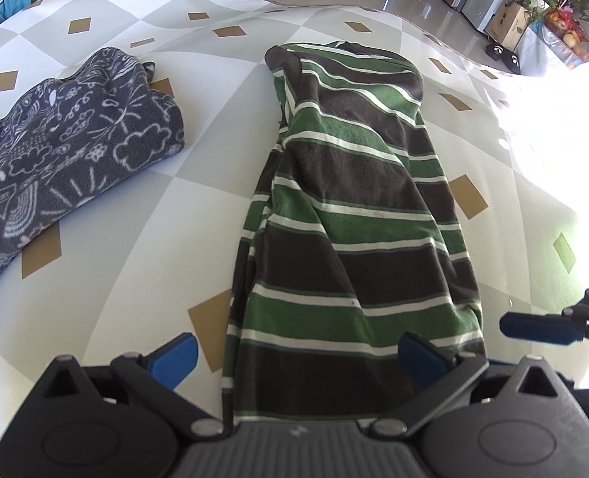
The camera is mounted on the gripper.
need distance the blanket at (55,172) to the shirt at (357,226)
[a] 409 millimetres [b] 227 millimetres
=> [b] 227 millimetres
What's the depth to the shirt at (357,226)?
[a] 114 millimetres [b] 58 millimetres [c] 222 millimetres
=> [c] 222 millimetres
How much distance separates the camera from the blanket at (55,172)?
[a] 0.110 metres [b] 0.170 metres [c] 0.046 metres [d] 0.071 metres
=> [b] 0.170 metres
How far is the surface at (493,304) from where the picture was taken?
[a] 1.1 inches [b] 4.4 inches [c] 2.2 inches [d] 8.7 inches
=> [d] 8.7 inches
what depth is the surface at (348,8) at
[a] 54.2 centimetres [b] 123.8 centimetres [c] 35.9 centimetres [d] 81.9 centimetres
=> [a] 54.2 centimetres
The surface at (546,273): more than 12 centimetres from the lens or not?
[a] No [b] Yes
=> [b] Yes
